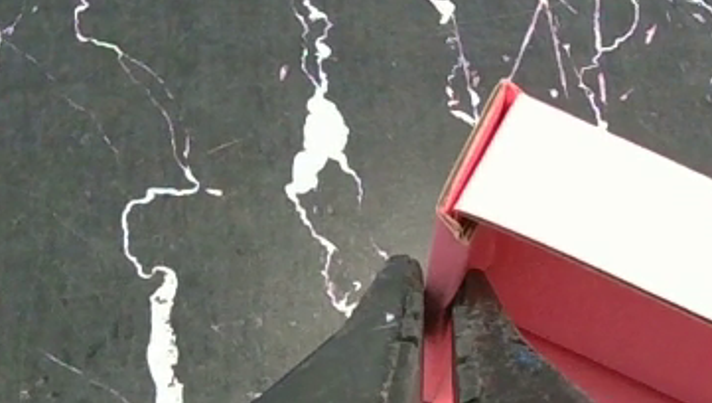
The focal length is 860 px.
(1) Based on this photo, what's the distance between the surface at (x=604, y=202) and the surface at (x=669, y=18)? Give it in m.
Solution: 0.138 m
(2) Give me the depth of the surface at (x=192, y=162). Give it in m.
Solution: 0.205 m
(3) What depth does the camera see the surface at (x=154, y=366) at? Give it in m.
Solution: 0.182 m
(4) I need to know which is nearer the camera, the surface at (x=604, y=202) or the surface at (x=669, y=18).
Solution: the surface at (x=604, y=202)
